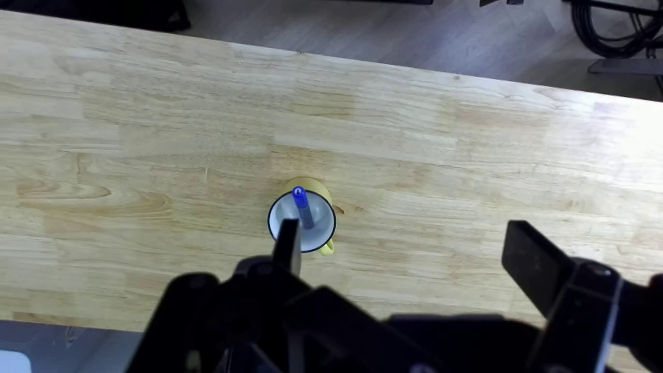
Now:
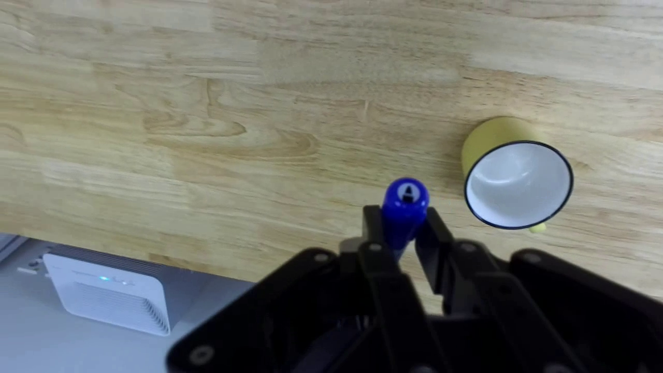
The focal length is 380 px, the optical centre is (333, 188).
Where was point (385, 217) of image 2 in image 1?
on the gripper
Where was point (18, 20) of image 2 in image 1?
out of view
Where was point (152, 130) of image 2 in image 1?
[24, 195]
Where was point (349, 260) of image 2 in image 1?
on the gripper
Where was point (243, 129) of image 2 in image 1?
[108, 192]
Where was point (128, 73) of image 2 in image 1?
[6, 149]
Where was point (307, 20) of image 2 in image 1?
[157, 112]
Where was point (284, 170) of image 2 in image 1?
[144, 224]
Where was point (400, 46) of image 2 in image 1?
[225, 130]
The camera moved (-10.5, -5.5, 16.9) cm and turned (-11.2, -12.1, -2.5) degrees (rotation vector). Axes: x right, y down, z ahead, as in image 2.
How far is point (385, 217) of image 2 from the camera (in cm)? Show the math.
Match in image 1: it moves with the camera, so can't triangulate
Depth ≈ 15.5 cm
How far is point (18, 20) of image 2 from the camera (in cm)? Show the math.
Match in image 1: out of view, so can't triangulate
Depth ≈ 46.2 cm
